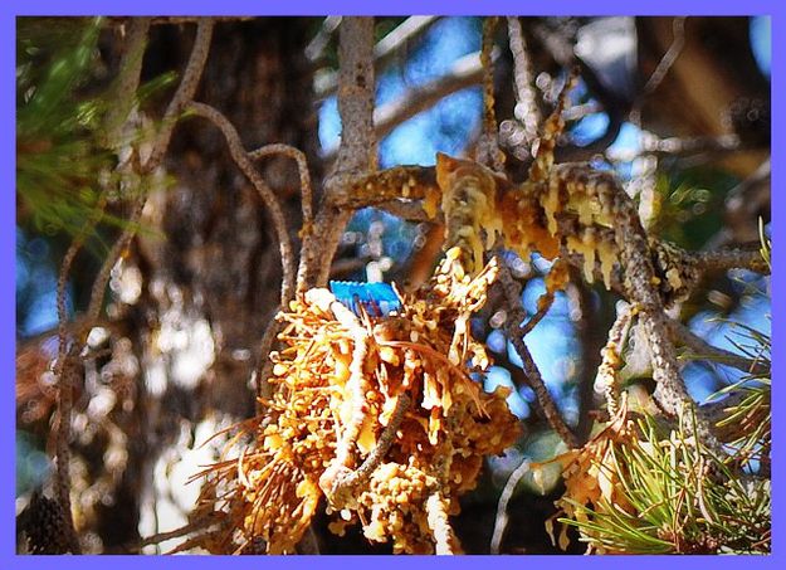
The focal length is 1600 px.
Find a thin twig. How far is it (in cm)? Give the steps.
Pixel: (155, 159)
Edge pixels: (89, 322), (210, 20)
Span in pixels = √((210 − 89)² + (322 − 20)²) = 325 px
Actual span ≈ 15.3 cm
Depth = focal length × actual span ÷ span in pixels = 1600 × 15.3 ÷ 325 = 75.3 cm
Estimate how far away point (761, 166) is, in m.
0.792
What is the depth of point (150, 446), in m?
0.780
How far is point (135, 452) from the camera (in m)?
0.795
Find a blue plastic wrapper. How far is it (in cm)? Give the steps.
Pixel: (366, 297)
Edge pixels: (331, 288), (400, 305)
Span in pixels = √((400 − 331)² + (305 − 288)²) = 71 px
Actual span ≈ 3.0 cm
Depth = focal length × actual span ÷ span in pixels = 1600 × 3.0 ÷ 71 = 67.6 cm
